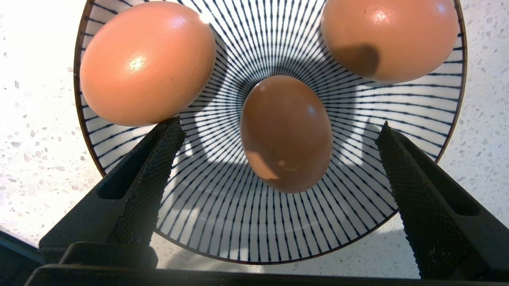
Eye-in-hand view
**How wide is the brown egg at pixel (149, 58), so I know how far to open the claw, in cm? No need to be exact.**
6 cm

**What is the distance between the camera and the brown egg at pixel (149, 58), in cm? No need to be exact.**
9 cm

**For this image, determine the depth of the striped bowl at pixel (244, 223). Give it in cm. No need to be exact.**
16 cm

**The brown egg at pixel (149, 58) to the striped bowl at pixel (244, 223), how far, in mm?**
112 mm

